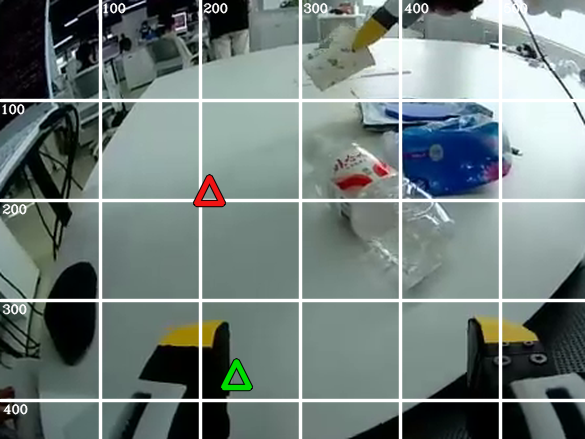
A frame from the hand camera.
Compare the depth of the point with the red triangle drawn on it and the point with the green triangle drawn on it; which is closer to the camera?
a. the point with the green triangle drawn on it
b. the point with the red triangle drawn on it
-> a
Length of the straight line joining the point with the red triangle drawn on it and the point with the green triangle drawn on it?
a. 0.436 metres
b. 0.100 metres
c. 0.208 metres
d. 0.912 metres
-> c
